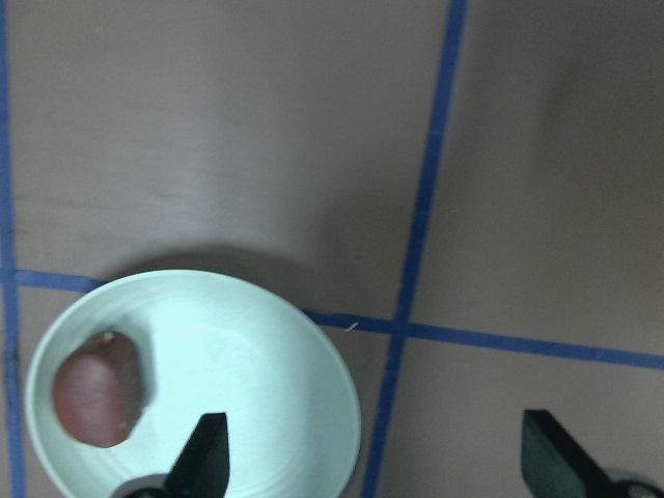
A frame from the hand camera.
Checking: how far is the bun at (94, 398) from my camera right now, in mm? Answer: Close to 269 millimeters.
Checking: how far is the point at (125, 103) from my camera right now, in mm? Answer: Close to 266 millimeters.
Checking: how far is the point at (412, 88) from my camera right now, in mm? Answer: Close to 266 millimeters.
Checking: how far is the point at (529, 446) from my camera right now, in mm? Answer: Close to 140 millimeters.
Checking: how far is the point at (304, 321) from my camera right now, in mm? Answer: Close to 274 millimeters.
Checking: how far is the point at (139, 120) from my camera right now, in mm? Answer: Close to 269 millimeters.
